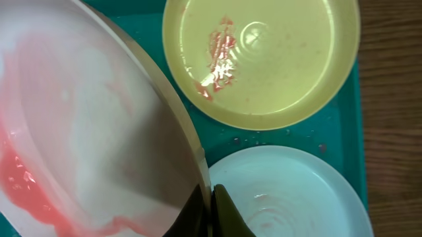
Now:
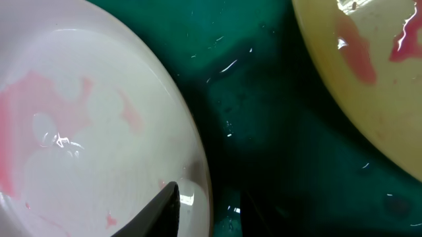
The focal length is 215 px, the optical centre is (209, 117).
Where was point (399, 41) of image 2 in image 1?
[217, 81]
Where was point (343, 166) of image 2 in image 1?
[217, 130]
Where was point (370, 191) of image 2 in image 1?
[229, 135]
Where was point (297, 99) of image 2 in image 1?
[193, 109]
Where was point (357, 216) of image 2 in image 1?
[229, 147]
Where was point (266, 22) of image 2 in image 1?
[172, 83]
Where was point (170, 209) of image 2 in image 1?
on the gripper
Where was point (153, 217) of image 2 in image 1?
on the gripper
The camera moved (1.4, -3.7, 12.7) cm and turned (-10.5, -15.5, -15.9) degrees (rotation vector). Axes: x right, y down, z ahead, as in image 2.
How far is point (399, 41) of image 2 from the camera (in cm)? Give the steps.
Match in image 1: (217, 81)
Lens distortion: small
Corrected for the turn = (217, 81) rotated by (10.5, 15.5, 15.9) degrees = (295, 48)
Shift in x = 295 - 399 = -104 px
Pixels from centre = 295 - 209 = 86 px
Depth = (focal length * move right - pixels from centre * move ahead) / shift = (215 * 1.4 - 86 * 12.7) / (-104) = (301 - 1092.2) / (-104) = -791.2 / (-104) = 7.6 cm
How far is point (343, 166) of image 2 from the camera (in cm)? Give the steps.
Match in image 1: (217, 130)
Lens distortion: small
Corrected for the turn = (217, 130) rotated by (10.5, 15.5, 15.9) degrees = (278, 101)
Shift in x = 278 - 343 = -65 px
Pixels from centre = 278 - 209 = 69 px
Depth = (focal length * move right - pixels from centre * move ahead) / shift = (215 * 1.4 - 69 * 12.7) / (-65) = (301 - 876.3) / (-65) = -575.3 / (-65) = 8.9 cm
